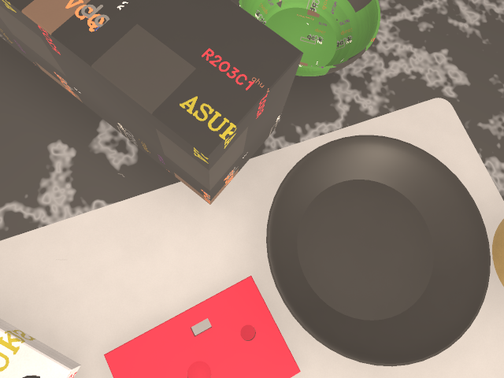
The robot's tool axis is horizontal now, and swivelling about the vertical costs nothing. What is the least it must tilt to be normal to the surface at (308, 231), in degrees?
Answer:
90
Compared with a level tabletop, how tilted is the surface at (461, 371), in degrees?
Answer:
0
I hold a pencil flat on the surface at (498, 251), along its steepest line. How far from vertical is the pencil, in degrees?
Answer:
8
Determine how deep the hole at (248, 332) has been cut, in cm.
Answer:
0.5
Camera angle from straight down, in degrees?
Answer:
17
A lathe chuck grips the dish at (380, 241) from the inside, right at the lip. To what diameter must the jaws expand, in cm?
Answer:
14.5
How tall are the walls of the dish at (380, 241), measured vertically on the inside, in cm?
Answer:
2.5
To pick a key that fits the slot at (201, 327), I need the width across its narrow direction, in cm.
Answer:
0.6
